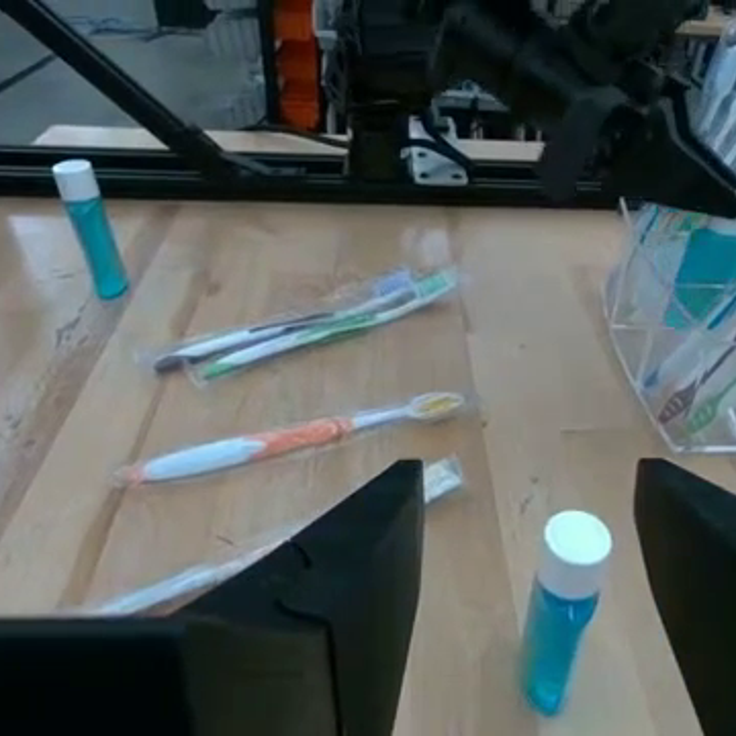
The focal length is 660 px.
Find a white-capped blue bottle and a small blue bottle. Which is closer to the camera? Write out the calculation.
White-capped blue bottle: at (577, 538), depth ≈ 21.6 cm
Small blue bottle: at (74, 172), depth ≈ 41.5 cm
Depths: 21.6 < 41.5
Closer to the camera: white-capped blue bottle
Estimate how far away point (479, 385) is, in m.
0.416
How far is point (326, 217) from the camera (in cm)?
58.6
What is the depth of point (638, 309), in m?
0.463
